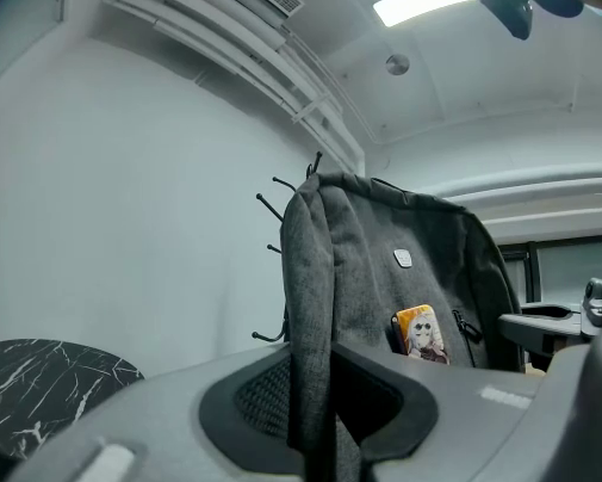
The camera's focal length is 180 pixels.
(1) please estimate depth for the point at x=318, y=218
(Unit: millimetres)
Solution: 131 mm
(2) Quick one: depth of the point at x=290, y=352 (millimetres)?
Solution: 86 mm
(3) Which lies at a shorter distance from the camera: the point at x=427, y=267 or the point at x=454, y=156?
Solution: the point at x=427, y=267
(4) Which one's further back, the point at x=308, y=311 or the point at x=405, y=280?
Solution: the point at x=405, y=280
